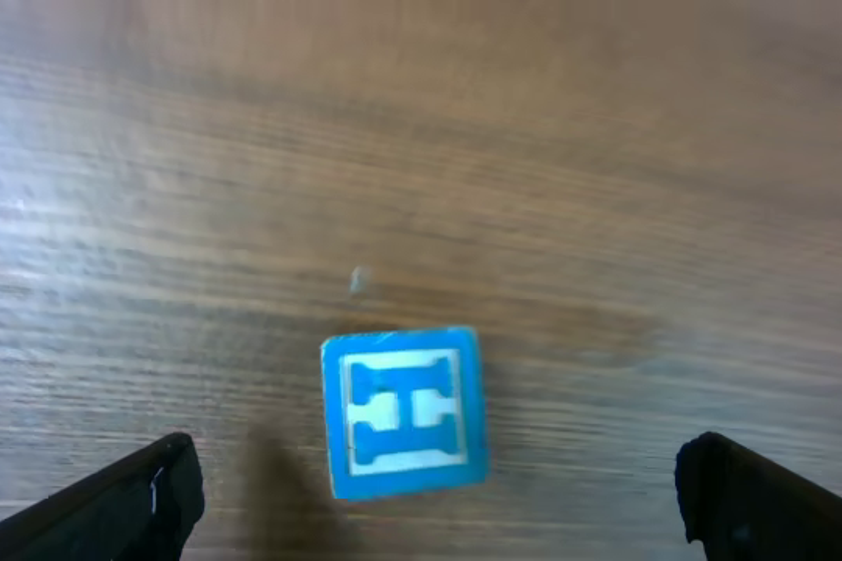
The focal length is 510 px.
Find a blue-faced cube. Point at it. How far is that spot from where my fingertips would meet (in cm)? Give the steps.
Where the fingertips would meet: at (442, 460), depth: about 9.5 cm
Blue-faced cube: at (401, 374), depth: about 9.8 cm
Forward = object depth - fingertip depth = 9.8 - 9.5 = 0.3 cm
Right of the fingertips: about -0.8 cm
Down from the fingertips: about -1.6 cm
Total distance = sqrt(forward^2 + right^2 + down^2) = sqrt(0.3^2 + (-0.8)^2 + (-1.6)^2) = 1.8 cm
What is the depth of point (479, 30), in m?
0.148
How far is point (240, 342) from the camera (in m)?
0.121
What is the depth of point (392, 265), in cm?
13.2
